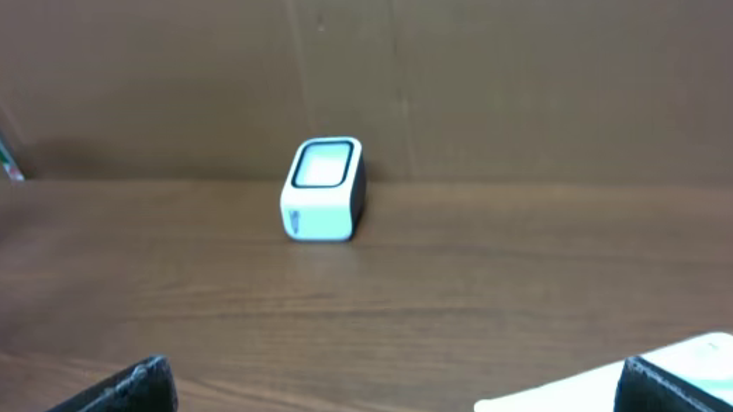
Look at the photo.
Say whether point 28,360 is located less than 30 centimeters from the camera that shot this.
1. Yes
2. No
2

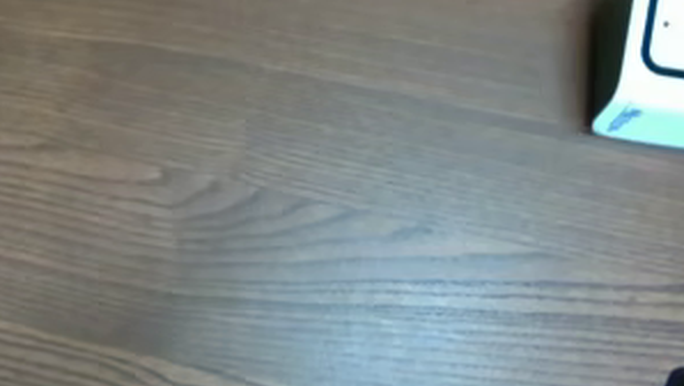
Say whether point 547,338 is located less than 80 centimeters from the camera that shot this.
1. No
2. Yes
2

